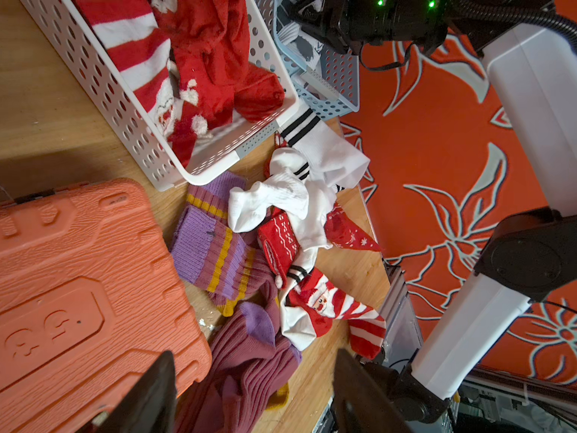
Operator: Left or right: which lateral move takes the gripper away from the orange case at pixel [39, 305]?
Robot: right
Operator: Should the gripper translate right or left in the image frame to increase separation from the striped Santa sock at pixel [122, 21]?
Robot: right
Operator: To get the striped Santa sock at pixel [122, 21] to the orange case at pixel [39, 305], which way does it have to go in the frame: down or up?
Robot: down
